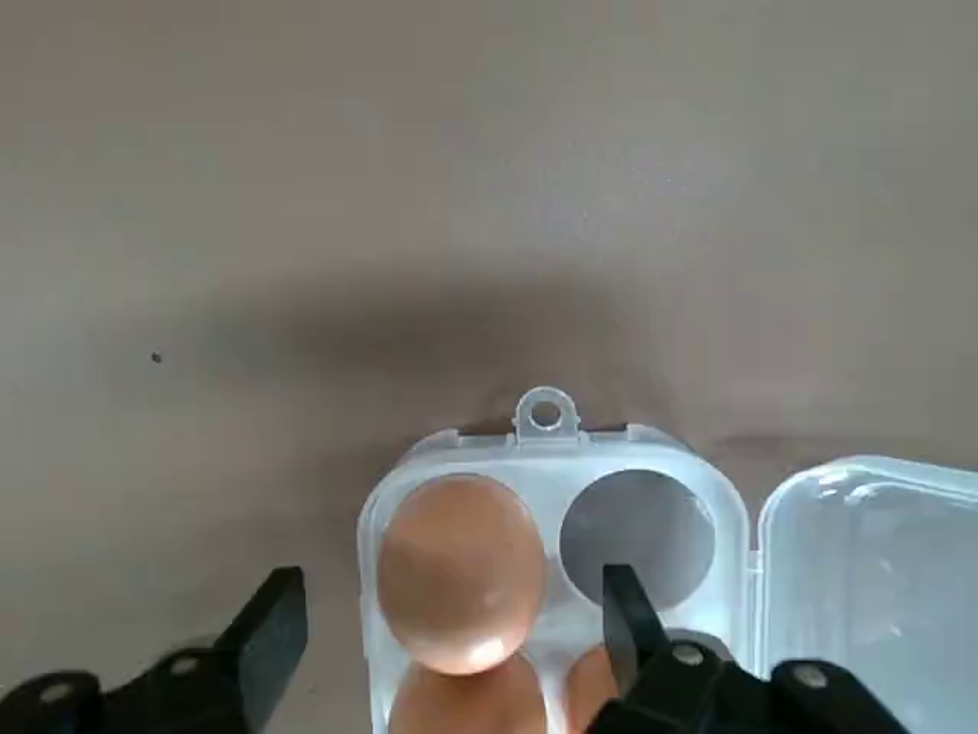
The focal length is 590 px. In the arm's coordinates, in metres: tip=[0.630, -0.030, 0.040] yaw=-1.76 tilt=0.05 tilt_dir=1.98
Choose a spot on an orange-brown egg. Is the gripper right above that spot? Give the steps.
Orange-brown egg: pixel (592, 684)
Where the gripper would land: (458, 576)
Gap right in the picture ≈ 0.036 m
Gap up in the picture ≈ -0.027 m
Picture right, in the arm's axes = (cos(yaw), sin(yaw)) = (cos(-1.76), sin(-1.76)) = (-0.188, -0.982)
Picture up, in the arm's axes = (-sin(yaw), cos(yaw)) = (0.982, -0.188)
Move = gap right × picture right + gap up × picture up = 0.036 × (-0.188, -0.982) + (-0.027) × (0.982, -0.188) = (-0.033, -0.030) m
New position = tip + move = (0.630, -0.030) + (-0.033, -0.030) = (0.597, -0.060) m
Distance to move = √((-0.033)² + (-0.030)²) = 0.045 m
Lined up (within 0.02 m)? 0.045 ≥ 0.02, so no
